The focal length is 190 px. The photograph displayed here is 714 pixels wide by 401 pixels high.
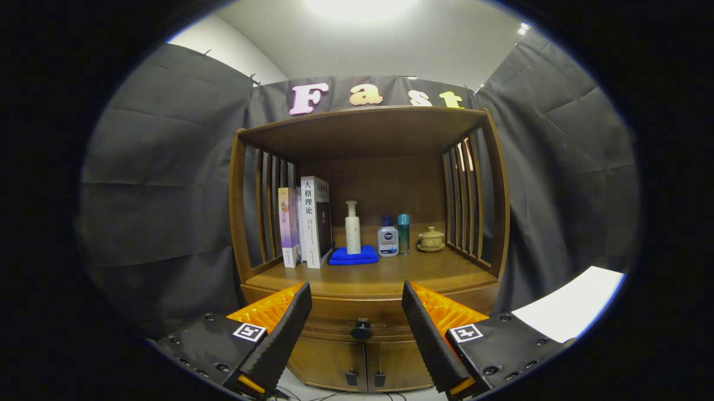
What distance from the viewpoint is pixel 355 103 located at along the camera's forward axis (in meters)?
1.230

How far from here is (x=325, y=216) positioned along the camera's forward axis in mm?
562

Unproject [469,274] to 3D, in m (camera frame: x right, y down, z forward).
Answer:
(0.242, 0.180, 0.335)

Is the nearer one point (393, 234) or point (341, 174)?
point (393, 234)

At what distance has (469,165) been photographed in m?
0.439

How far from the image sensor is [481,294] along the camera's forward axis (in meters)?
0.266

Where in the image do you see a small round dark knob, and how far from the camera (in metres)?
(361, 330), 0.263 metres

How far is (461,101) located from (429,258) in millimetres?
1664

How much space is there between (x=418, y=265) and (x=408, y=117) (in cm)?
40.1

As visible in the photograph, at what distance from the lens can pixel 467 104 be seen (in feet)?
4.347

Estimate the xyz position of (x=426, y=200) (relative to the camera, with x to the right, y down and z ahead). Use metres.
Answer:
(0.244, -0.001, 0.643)

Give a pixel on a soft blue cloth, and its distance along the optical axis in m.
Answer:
[345, 258], 0.493 m

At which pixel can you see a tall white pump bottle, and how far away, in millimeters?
(352,228), 558 millimeters

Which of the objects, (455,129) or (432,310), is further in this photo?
(455,129)

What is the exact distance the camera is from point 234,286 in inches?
28.76

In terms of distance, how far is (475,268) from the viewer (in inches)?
13.94

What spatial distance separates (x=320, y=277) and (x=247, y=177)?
825mm

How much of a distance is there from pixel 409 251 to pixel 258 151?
1.819 ft

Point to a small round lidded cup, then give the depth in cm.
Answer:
[431, 239], 53.7 cm

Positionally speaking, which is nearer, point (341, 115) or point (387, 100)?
point (341, 115)

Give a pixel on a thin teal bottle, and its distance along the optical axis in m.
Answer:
(403, 234), 0.552 m

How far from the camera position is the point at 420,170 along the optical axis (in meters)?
0.656
